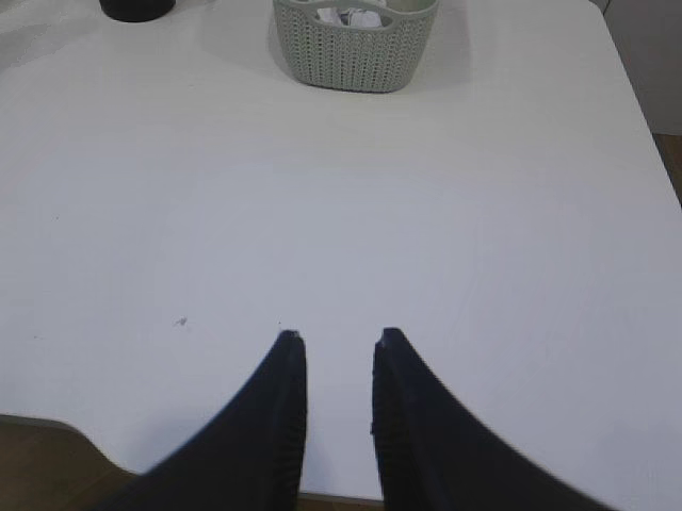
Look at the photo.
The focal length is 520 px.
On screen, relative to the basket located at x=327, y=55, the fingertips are lower.
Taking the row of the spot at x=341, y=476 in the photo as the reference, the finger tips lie above it.
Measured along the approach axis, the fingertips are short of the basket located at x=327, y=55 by 16 in.
